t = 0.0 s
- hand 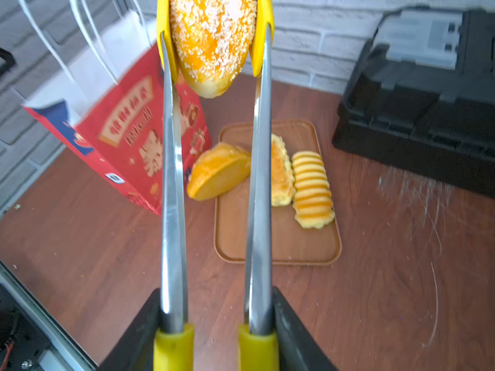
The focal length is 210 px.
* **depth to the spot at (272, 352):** 63 mm
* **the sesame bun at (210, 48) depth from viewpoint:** 99 mm
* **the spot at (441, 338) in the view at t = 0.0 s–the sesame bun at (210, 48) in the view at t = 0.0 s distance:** 462 mm
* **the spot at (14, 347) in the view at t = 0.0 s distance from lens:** 309 mm
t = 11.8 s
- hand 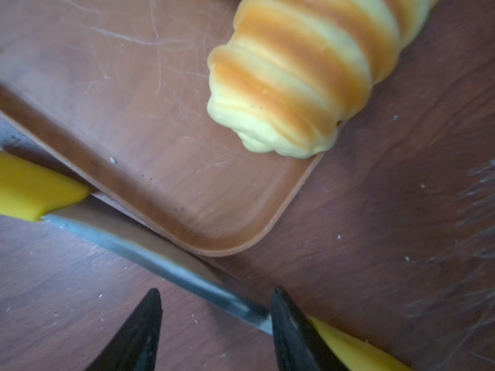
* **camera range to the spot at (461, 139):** 140 mm
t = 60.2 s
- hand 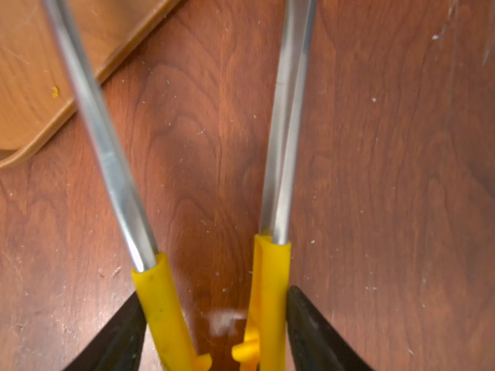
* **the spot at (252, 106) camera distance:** 116 mm
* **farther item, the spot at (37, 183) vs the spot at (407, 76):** The spot at (407, 76)
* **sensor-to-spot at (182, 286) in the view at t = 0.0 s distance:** 66 mm
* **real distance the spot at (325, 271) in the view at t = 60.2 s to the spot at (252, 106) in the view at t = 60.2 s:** 93 mm
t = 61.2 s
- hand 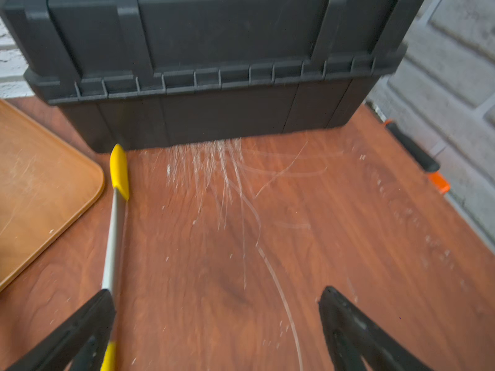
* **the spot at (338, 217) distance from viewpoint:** 269 mm
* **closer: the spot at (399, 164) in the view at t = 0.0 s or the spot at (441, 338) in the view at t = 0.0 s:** The spot at (441, 338) in the view at t = 0.0 s
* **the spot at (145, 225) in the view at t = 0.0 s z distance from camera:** 415 mm
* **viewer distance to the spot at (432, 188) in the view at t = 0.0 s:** 444 mm
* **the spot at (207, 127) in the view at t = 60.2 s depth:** 113 mm
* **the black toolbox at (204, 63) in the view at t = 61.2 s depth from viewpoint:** 203 mm
